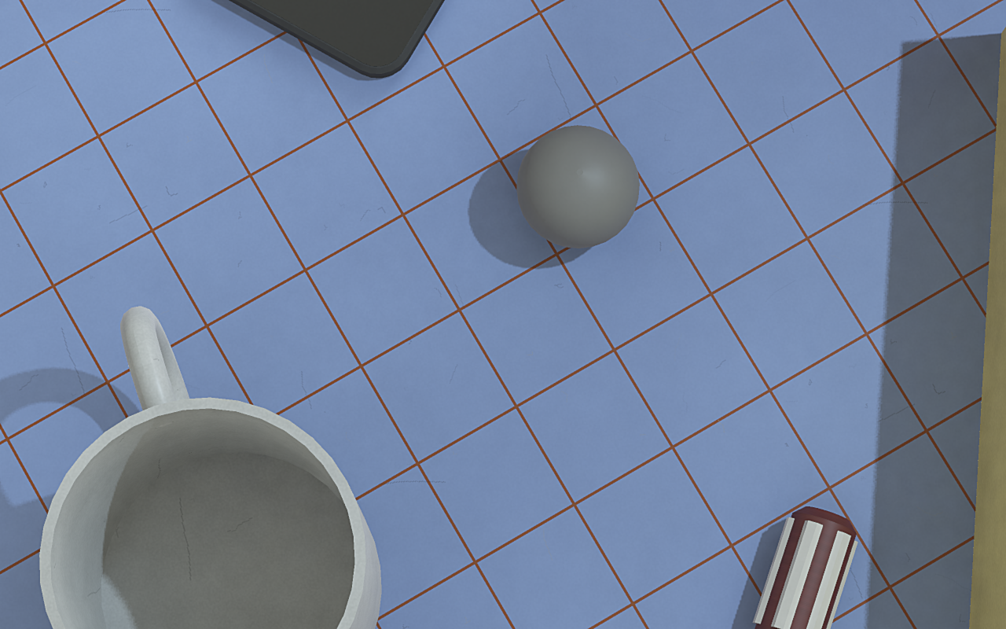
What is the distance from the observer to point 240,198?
2.677 feet

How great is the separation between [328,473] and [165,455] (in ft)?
0.239

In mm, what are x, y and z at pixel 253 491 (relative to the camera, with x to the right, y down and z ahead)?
(-76, 54, 795)

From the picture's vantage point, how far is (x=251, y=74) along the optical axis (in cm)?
82.3

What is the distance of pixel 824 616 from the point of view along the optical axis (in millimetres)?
773

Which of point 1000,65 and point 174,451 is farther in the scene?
point 1000,65

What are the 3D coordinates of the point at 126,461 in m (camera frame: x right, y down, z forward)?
(-0.107, 0.042, 0.742)

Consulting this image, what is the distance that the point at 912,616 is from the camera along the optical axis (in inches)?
31.18

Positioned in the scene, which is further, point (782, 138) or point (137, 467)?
point (782, 138)

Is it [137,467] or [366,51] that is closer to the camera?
[137,467]

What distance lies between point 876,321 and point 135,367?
235mm

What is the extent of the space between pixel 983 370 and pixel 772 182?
0.088m

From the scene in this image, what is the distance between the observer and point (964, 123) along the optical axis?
32.31 inches

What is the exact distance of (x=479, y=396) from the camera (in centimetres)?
80.4

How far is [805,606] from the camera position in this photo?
772 millimetres

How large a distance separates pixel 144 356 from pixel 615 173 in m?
0.156

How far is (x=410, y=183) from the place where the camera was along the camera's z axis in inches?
32.16
